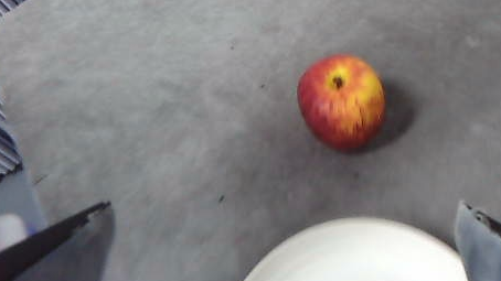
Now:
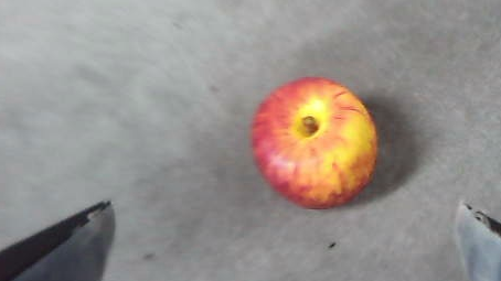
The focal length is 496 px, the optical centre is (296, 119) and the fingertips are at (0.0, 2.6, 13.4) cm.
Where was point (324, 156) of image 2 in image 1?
[349, 96]
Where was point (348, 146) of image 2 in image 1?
[365, 89]
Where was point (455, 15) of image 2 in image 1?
[433, 25]
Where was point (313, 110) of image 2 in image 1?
[340, 73]
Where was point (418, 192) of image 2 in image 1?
[416, 136]
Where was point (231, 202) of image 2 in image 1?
[280, 156]
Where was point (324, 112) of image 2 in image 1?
[347, 73]
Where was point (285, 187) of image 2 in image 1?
[324, 121]
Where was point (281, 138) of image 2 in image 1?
[319, 89]
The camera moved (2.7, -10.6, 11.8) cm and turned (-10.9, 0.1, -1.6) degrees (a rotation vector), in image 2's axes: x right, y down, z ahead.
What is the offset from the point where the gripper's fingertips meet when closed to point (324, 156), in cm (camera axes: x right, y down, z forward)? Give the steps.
Same point in image 1: (349, 96)
Lens distortion: small
Without the rotation = (349, 96) rotated by (10.9, -0.1, 1.6) degrees = (352, 1)
Disparity in y = 1 - 156 = -155 px
Pixels from centre = 1 - 119 = -118 px
Depth = (focal length * move down - pixels from centre * move ahead) / disparity = (496 * (-10.6) - (-118) * 11.8) / (-155) = (-5257.6 - (-1392.4)) / (-155) = -3865.2 / (-155) = 24.9 cm
Right of the camera = (x - centre x) * depth / focal length = (324 - 296) * 24.9 / 496 = 1.4 cm
Down from the camera = (y - centre y) * depth / focal length = (156 - 119) * 24.9 / 496 = 1.9 cm
Offset = (right, down, depth) - fingertips = (1.4, 1.9, 24.9) - (0.0, 2.6, 13.4) = (1.4, -0.7, 11.5) cm
Is that point where the fingertips would close? no
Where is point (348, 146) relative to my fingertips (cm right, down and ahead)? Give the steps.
Same point in image 1: (365, 89)
Lens distortion: small
Without the rotation = (365, 89) rotated by (10.9, -0.1, 1.6) degrees = (368, -6)
Disparity in y = -6 - 146 = -152 px
Pixels from centre = -6 - 119 = -125 px
Depth = (focal length * move down - pixels from centre * move ahead) / disparity = (496 * (-10.6) - (-125) * 11.8) / (-152) = (-5257.6 - (-1475)) / (-152) = -3782.6 / (-152) = 24.9 cm
Right of the camera = (x - centre x) * depth / focal length = (348 - 296) * 24.9 / 496 = 2.6 cm
Down from the camera = (y - centre y) * depth / focal length = (146 - 119) * 24.9 / 496 = 1.4 cm
Offset = (right, down, depth) - fingertips = (2.6, 1.4, 24.9) - (0.0, 2.6, 13.4) = (2.6, -1.2, 11.5) cm
Is that point where the fingertips would close? no
